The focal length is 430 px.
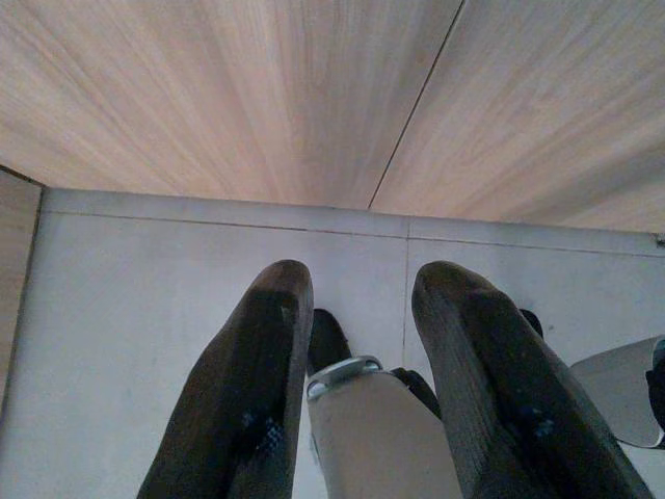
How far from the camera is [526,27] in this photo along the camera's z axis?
23.1 cm

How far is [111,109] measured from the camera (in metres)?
0.357

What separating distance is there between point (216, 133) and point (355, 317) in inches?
14.53

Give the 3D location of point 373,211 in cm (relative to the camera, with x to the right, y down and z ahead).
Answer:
(5.7, -5.6, 63.7)

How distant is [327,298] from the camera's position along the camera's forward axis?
25.99 inches

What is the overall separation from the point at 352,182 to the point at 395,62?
24.3 centimetres

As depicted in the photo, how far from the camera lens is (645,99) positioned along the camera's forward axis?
11.47 inches

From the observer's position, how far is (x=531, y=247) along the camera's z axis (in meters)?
0.687

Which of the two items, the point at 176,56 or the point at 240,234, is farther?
the point at 240,234

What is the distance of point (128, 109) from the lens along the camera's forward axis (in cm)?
35.5

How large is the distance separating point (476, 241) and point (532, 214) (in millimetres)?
104

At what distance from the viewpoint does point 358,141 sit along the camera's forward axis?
1.299 ft

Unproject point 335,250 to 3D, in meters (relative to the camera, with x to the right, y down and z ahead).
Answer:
(-0.001, 0.001, 0.669)

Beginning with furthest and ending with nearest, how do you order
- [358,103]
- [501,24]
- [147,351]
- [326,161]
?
[147,351] > [326,161] > [358,103] > [501,24]

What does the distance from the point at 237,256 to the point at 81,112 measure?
326 mm

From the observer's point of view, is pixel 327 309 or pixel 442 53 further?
pixel 327 309

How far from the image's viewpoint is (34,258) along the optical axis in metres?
0.643

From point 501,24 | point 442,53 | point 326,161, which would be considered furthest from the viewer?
point 326,161

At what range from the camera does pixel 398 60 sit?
269 millimetres

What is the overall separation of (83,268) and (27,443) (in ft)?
0.857

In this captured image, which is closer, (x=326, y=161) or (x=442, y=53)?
(x=442, y=53)

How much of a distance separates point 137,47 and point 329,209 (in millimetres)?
427

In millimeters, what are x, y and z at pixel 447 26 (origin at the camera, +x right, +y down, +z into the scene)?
(62, -124, 235)
